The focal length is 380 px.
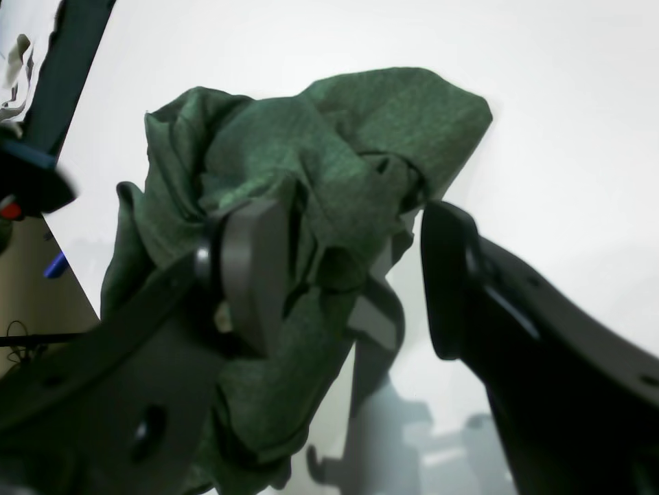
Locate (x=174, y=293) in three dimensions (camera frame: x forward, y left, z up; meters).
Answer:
(0.081, 0.031, -0.009)

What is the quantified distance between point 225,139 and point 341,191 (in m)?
0.10

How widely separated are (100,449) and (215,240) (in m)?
0.04

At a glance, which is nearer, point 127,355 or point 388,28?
point 127,355

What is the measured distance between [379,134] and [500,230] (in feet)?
0.22

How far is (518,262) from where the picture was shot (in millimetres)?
80

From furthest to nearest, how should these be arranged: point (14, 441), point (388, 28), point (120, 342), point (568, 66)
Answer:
point (388, 28) → point (568, 66) → point (120, 342) → point (14, 441)

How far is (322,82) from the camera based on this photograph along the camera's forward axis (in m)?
0.21

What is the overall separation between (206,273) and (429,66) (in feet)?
0.52

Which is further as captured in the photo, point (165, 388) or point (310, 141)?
point (310, 141)

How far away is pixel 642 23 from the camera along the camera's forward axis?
13.1 centimetres

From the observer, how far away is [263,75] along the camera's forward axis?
263mm

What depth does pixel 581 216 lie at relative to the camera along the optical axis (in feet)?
0.45

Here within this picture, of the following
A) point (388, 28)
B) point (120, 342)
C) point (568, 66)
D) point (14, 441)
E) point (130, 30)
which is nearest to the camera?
point (14, 441)

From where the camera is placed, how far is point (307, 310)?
0.16 metres

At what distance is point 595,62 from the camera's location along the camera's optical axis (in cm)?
14.0

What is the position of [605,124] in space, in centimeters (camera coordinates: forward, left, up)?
(13.5, -10.7, 4.8)

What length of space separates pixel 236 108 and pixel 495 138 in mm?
155

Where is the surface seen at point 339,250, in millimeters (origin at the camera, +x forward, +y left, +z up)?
(157, -5, -1)

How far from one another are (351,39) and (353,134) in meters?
0.08

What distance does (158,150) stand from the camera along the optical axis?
23.1 centimetres

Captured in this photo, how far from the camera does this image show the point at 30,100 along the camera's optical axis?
0.54 m

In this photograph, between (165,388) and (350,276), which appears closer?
(165,388)
